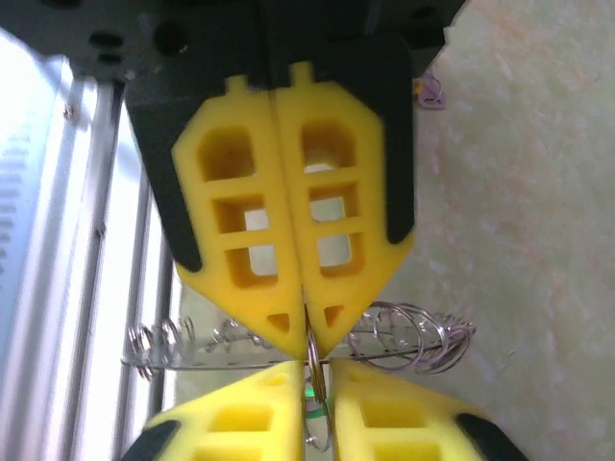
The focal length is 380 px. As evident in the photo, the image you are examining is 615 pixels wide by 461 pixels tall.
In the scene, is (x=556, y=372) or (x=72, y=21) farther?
(x=556, y=372)

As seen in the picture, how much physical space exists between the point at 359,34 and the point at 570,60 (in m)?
0.378

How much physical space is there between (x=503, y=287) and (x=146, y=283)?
0.252 metres

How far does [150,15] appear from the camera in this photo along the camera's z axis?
6.7 centimetres

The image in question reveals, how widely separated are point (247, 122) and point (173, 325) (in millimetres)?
203

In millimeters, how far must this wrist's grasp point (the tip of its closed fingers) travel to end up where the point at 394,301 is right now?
178

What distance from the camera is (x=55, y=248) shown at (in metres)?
0.252

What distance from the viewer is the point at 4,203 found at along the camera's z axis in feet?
0.848

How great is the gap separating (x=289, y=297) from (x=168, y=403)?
195mm

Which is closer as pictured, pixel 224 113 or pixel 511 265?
pixel 224 113

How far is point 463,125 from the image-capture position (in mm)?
309

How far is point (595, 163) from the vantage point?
308 mm

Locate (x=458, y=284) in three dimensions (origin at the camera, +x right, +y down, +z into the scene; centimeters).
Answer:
(10.7, 3.8, 26.8)

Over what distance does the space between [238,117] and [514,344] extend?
0.265 m

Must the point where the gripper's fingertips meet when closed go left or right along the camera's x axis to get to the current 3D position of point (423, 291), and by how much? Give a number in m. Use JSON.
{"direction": "right", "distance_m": 0.078}

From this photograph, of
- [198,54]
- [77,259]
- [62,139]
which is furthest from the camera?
[62,139]

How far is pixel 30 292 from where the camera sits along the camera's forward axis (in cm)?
24.3

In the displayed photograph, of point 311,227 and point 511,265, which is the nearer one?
point 311,227

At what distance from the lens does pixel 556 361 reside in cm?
25.7

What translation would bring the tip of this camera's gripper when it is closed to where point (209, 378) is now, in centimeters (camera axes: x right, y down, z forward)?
(-6.6, 5.7, 14.3)

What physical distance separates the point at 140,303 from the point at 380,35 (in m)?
0.237

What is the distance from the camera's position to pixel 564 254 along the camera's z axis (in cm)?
28.2

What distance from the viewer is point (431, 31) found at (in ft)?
0.329

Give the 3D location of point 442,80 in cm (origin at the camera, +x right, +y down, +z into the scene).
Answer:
(11.4, -13.0, 32.0)

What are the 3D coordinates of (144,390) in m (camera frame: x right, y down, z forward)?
(-0.104, 0.100, 0.233)

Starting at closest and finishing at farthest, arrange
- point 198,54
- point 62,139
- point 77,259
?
point 198,54 → point 77,259 → point 62,139

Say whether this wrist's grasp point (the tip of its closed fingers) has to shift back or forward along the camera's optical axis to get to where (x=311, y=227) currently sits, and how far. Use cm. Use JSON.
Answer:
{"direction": "back", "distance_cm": 1.7}
